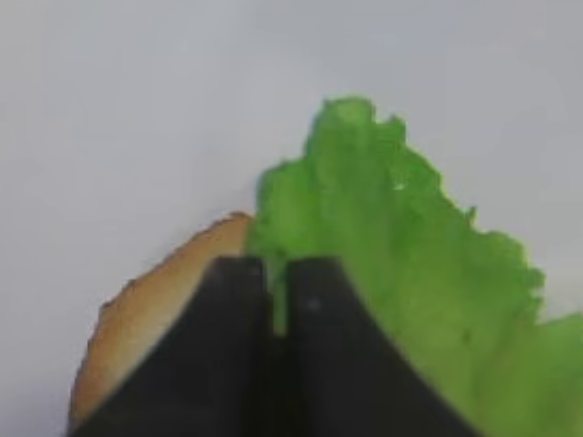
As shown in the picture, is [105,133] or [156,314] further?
[105,133]

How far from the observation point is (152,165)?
0.809 ft

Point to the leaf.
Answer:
[445, 286]

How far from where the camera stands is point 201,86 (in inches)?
9.67

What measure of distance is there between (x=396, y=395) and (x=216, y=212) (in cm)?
15.2

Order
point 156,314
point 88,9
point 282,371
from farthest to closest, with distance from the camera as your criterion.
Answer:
1. point 88,9
2. point 156,314
3. point 282,371

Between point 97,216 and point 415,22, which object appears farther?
point 97,216

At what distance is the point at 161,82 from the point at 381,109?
0.058m

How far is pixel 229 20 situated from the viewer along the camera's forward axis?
0.807ft

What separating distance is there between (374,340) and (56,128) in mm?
179

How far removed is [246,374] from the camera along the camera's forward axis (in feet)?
0.304

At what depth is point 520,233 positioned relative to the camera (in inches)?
8.23

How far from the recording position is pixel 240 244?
21.2 cm

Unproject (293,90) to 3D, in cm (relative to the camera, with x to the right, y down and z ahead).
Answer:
(0.0, -2.9, 23.5)

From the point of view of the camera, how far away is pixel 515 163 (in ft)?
0.697

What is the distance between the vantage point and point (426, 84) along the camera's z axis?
22.3 centimetres

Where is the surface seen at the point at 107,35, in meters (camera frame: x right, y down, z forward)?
(-0.046, -0.046, 0.260)
